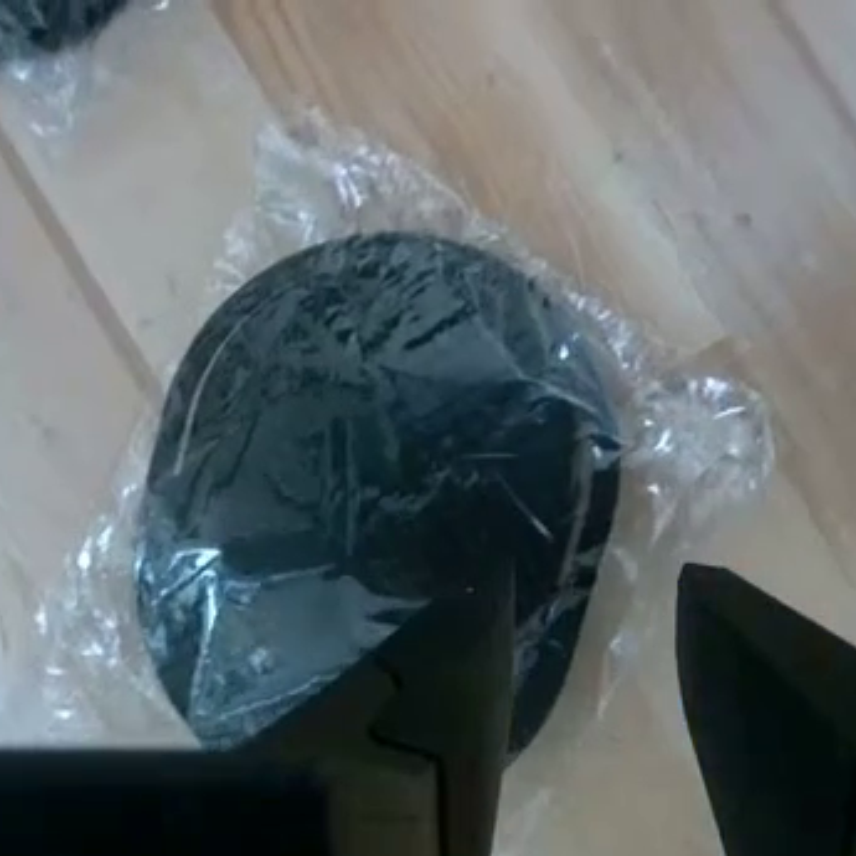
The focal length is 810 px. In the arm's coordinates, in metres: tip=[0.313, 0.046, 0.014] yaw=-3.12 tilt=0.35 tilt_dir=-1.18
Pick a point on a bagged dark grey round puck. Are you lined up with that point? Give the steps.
Bagged dark grey round puck: pixel (383, 460)
Going straight down, the gripper lands at: (601, 563)
Gap right in the picture ≈ -0.035 m
Gap up in the picture ≈ 0.017 m
Picture right, in the arm's axes = (cos(yaw), sin(yaw)) = (cos(-3.12), sin(-3.12)) = (-1.000, -0.022)
Picture up, in the arm's axes = (-sin(yaw), cos(yaw)) = (0.022, -1.000)
Move = gap right × picture right + gap up × picture up = -0.035 × (-1.000, -0.022) + 0.017 × (0.022, -1.000) = (0.035, -0.016) m
Target = tip + move = (0.313, 0.046) + (0.035, -0.016) = (0.348, 0.030) m
Distance to move = √(0.035² + (-0.016)²) = 0.038 m
Lined up (within 0.02 m)? 0.038 ≥ 0.02, so no
